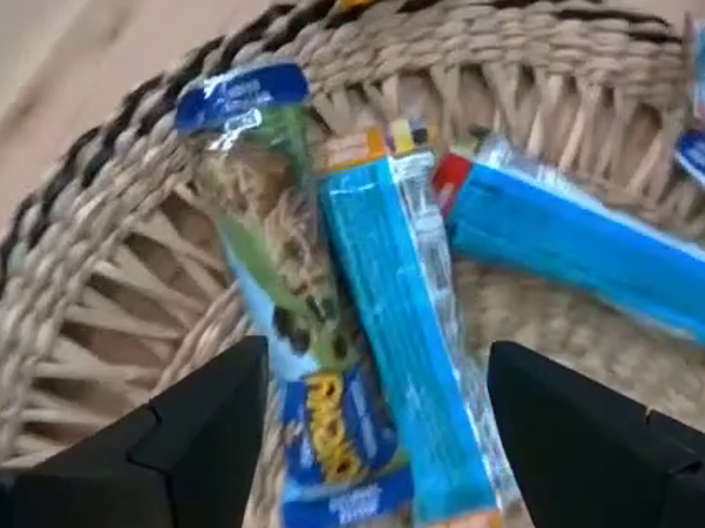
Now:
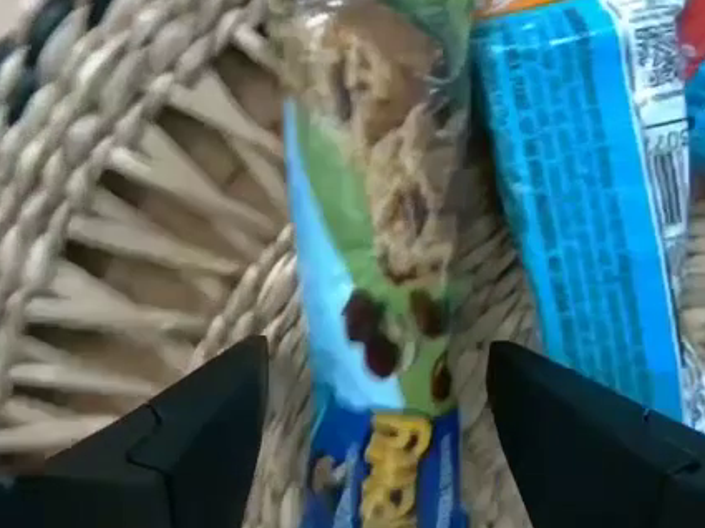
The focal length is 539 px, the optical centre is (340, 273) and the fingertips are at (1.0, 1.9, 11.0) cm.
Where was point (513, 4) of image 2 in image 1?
[339, 164]
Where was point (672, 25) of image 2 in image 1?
[426, 176]
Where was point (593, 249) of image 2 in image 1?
[396, 308]
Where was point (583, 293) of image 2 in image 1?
[394, 336]
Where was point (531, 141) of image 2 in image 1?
[355, 245]
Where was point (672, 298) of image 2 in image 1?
[445, 334]
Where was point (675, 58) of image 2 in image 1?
[430, 195]
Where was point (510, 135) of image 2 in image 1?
[343, 241]
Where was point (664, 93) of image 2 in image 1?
[427, 214]
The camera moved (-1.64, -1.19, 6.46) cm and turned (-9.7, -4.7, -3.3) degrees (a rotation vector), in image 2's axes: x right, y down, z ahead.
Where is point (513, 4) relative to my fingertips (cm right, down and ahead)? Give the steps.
In image 1: (339, 164)
Lens distortion: small
Without the rotation = (339, 164) rotated by (9.7, 4.7, 3.3) degrees = (394, 65)
Disparity in x = 394 - 513 = -119 px
Pixels from centre = 394 - 340 = 54 px
Depth = (focal length * move right - pixels from centre * move ahead) / disparity = (539 * (-1.64) - 54 * 6.46) / (-119) = (-883.96 - 348.84) / (-119) = -1232.8 / (-119) = 10.4 cm
Right of the camera = (x - centre x) * depth / focal length = (513 - 340) * 10.4 / 539 = 3.3 cm
Down from the camera = (y - centre y) * depth / focal length = (4 - 273) * 10.4 / 539 = -5.2 cm
Offset = (right, down, depth) - fingertips = (3.3, -5.2, 10.4) - (1.0, 1.9, 11.0) = (2.3, -7.1, -0.6) cm
Would closing now pinch that exact spot? no
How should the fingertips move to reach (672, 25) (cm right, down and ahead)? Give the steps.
In image 1: (426, 176)
Lens distortion: small
Without the rotation = (426, 176) rotated by (9.7, 4.7, 3.3) degrees = (486, 82)
Disparity in x = 486 - 672 = -186 px
Pixels from centre = 486 - 340 = 146 px
Depth = (focal length * move right - pixels from centre * move ahead) / disparity = (539 * (-1.64) - 146 * 6.46) / (-186) = (-883.96 - 943.16) / (-186) = -1827.12 / (-186) = 9.8 cm
Right of the camera = (x - centre x) * depth / focal length = (672 - 340) * 9.8 / 539 = 6.0 cm
Down from the camera = (y - centre y) * depth / focal length = (25 - 273) * 9.8 / 539 = -4.5 cm
Offset = (right, down, depth) - fingertips = (6.0, -4.5, 9.8) - (1.0, 1.9, 11.0) = (5.0, -6.4, -1.2) cm
Would closing now pinch that exact spot? no
